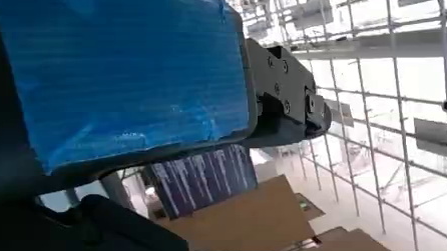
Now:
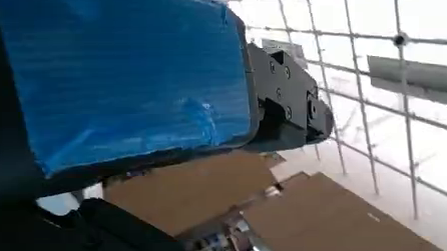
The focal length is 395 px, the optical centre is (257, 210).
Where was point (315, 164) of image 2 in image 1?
[354, 220]
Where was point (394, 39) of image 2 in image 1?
[443, 104]
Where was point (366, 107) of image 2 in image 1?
[410, 168]
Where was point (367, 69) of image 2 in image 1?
[413, 131]
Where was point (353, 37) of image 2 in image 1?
[401, 100]
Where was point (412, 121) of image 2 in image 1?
out of view
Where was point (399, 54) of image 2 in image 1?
out of view
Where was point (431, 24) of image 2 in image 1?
out of view
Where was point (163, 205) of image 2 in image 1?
[201, 247]
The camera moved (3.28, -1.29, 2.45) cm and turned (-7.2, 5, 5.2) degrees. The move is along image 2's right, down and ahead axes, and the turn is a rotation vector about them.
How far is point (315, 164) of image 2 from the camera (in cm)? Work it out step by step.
Match in image 1: (354, 220)
Lens distortion: small
With the camera's turn undone = (354, 220) rotated by (7.2, -5, -5.2) degrees = (317, 163)
Disparity in x = 317 - 315 = 2 px, too small to triangulate
Depth by eye ≈ 408.8 cm
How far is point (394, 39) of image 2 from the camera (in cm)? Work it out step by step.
Match in image 1: (443, 104)
Lens distortion: small
With the camera's turn undone = (443, 104) rotated by (7.2, -5, -5.2) degrees = (397, 38)
Disparity in x = 397 - 394 = 3 px, too small to triangulate
Depth by eye ≈ 303.5 cm
